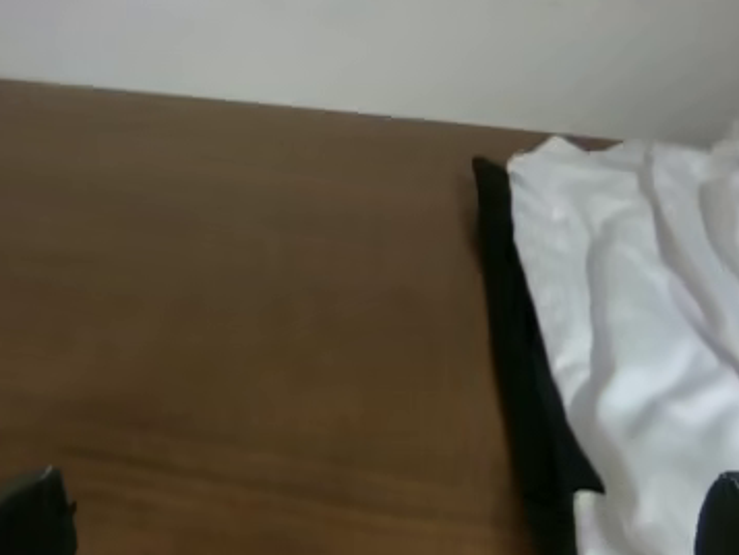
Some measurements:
Question: Compute the depth of the spot at (386,191) in camera coordinates. Use centimeters. Digits only.
Answer: 51.0

Question: Would you say the spot at (622,65) is behind the spot at (499,431), depth-wise, from the camera's view? Answer yes or no.
Answer: Yes.

Question: Which has the larger distance to the camera, the spot at (309,400) or the spot at (40,54)?
Answer: spot at (40,54)

